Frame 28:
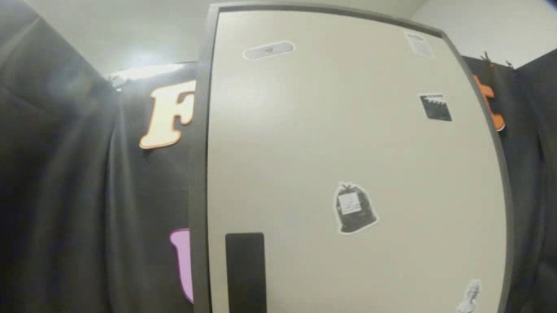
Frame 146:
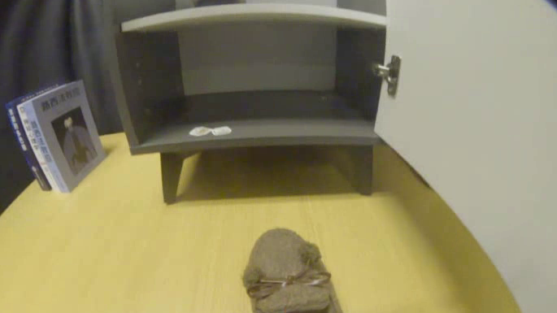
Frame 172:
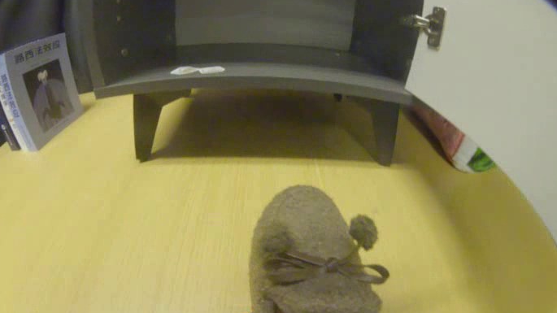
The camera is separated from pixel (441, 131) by 0.405 metres.
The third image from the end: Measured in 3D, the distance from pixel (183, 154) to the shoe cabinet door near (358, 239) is 0.747 metres.
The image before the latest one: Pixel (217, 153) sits 0.510 metres from the camera.
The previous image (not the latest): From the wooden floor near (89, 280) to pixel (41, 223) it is 0.213 metres.
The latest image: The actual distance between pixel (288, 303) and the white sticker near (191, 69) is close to 0.260 metres.
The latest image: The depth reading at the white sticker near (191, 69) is 0.260 metres.
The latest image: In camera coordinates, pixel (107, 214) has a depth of 0.231 metres.
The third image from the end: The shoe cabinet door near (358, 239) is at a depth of 0.197 metres.
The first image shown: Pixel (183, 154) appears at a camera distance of 0.838 metres.
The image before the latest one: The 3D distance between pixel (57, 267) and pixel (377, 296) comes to 0.436 metres.
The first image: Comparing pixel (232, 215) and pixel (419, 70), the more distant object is pixel (419, 70).
